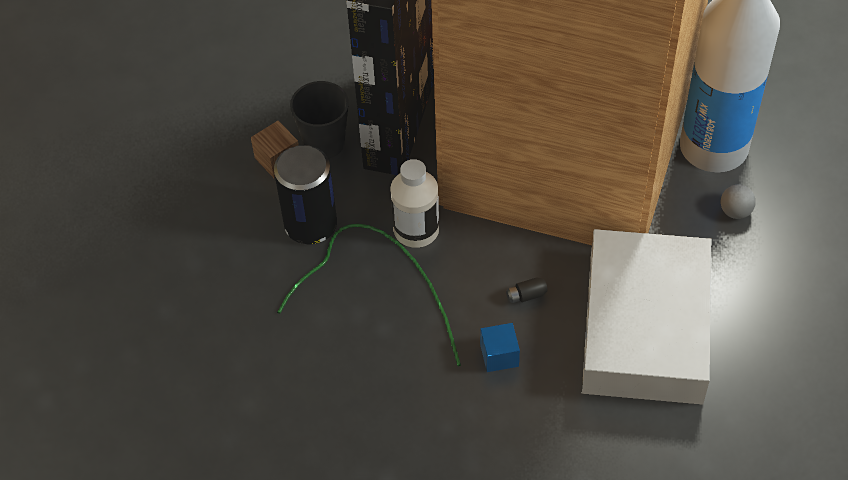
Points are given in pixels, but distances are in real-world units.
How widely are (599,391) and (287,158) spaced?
45.4cm

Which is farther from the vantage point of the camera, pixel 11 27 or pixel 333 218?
pixel 11 27

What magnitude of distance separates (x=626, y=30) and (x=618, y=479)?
499 mm

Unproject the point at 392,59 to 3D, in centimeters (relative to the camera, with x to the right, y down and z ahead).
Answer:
(-3.6, -20.6, 170.9)

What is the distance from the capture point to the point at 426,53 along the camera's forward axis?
6.194 ft

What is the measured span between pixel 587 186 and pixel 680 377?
247 millimetres

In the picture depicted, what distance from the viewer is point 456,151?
1.760 metres

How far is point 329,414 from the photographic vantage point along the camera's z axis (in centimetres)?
170.7

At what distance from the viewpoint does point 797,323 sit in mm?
1758

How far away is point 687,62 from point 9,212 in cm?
85.8

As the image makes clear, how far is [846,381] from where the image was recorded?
5.620 feet

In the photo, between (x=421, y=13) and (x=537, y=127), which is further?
(x=421, y=13)

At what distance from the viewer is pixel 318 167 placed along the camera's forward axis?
5.752ft

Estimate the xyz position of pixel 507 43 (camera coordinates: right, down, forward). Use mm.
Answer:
(88, -207, 1576)

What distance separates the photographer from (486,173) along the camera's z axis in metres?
1.776

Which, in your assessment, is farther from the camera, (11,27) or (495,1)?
(11,27)

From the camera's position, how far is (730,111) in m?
1.784
